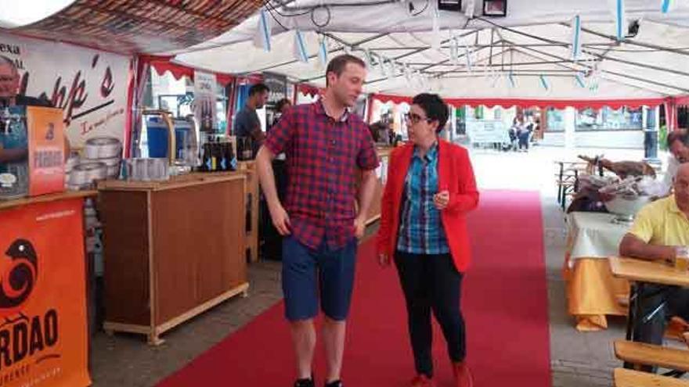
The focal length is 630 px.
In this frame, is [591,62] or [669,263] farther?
[591,62]

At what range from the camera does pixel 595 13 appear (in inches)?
201

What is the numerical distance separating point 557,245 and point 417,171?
14.9ft

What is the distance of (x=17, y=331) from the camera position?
263 cm

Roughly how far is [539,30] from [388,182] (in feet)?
20.3

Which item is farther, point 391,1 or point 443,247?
point 391,1

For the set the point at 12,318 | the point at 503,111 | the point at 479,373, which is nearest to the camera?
the point at 12,318

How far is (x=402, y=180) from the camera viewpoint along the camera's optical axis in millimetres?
2932

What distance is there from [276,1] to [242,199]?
1990 mm

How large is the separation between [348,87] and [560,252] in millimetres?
4703

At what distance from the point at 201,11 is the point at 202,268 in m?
1.67

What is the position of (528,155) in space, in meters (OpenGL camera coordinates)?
(7.28, 1.52, -24.88)

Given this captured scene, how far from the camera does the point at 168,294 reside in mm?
3836

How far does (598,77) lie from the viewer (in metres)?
10.4

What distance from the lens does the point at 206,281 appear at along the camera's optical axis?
4.23 metres

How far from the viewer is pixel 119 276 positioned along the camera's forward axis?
3.79 meters

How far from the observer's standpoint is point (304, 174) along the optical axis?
2.58 meters

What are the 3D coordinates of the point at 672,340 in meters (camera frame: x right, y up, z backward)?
(1.93, -0.86, -3.70)

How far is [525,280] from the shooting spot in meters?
5.37

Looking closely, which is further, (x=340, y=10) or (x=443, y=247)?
(x=340, y=10)

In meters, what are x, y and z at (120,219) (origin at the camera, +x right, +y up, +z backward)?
(-1.32, -0.15, -3.71)

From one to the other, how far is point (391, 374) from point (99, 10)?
2582mm

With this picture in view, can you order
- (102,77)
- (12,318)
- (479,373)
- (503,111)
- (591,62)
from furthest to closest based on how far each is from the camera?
1. (503,111)
2. (591,62)
3. (102,77)
4. (479,373)
5. (12,318)
